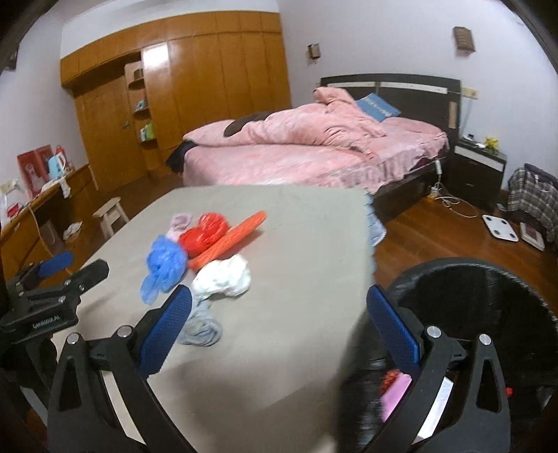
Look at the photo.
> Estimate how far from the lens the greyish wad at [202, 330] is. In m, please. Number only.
0.18
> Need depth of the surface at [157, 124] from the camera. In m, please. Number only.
2.40
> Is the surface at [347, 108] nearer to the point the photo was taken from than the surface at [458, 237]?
Nope
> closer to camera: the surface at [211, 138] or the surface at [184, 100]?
surface at [211, 138]
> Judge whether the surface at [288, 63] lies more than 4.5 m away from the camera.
Nope
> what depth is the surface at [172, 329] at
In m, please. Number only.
0.08
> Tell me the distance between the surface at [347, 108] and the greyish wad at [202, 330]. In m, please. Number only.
1.53
